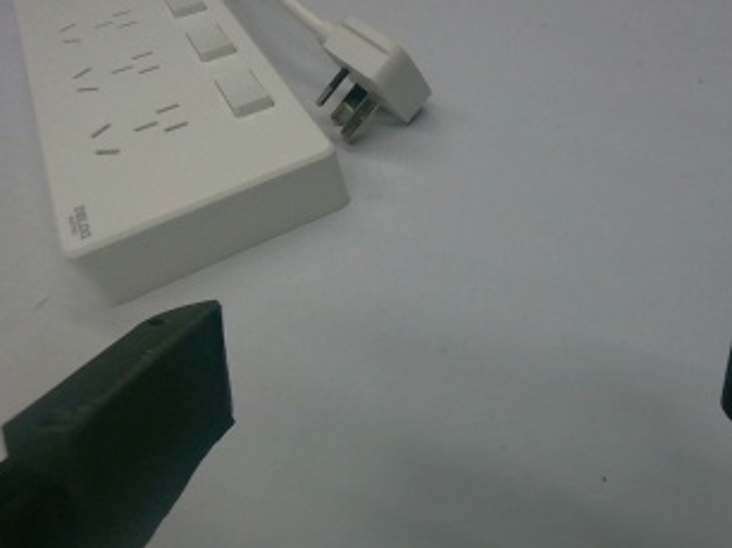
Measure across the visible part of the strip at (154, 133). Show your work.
True span ≈ 8.8 cm
Edge pixels: (44, 156), (301, 104)
Span in the image = √((301 − 44)² + (156 − 104)²) = 262 px
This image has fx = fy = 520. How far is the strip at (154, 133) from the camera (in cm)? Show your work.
Depth = focal length × true span ÷ span in the image = 520 × 8.8 ÷ 262 = 17.5 cm
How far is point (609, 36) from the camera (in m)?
0.246
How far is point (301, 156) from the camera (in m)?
0.167
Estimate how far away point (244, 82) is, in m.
0.192
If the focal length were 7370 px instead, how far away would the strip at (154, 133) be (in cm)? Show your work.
Depth = focal length × true span ÷ span in the image = 7370 × 8.8 ÷ 262 = 247.5 cm
